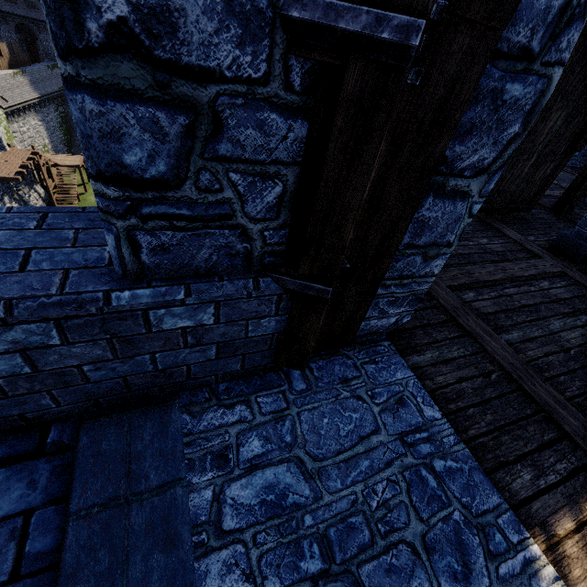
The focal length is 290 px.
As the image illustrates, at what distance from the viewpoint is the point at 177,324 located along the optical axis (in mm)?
1693

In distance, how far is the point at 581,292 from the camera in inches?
176

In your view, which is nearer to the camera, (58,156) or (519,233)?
(519,233)

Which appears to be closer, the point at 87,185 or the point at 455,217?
the point at 455,217

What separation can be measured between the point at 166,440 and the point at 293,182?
1.77 meters

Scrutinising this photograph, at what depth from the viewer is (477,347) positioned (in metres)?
3.15

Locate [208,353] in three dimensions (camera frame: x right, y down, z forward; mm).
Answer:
(-570, 403, 1971)

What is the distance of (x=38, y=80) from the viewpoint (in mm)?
32844

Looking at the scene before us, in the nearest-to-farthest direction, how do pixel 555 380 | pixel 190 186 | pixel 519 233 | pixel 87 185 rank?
pixel 190 186
pixel 555 380
pixel 519 233
pixel 87 185

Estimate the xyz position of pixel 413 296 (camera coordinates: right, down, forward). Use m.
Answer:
(1.05, 0.03, 2.58)

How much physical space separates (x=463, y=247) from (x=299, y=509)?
15.5 feet

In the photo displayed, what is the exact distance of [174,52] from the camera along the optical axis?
0.99 m

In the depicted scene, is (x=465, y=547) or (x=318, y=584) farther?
(x=465, y=547)

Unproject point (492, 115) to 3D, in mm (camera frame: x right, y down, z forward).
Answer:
(1079, -969, 1595)

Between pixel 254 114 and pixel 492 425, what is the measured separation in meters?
2.89

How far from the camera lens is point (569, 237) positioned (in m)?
5.16

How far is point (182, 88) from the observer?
1.06m

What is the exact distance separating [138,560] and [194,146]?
2.00m

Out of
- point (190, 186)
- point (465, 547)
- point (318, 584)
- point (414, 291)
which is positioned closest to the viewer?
point (190, 186)

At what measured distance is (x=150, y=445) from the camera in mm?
1862

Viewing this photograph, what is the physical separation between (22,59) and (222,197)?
48088 mm

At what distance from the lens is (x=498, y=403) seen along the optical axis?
2648 mm

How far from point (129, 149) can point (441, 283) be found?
3.82m
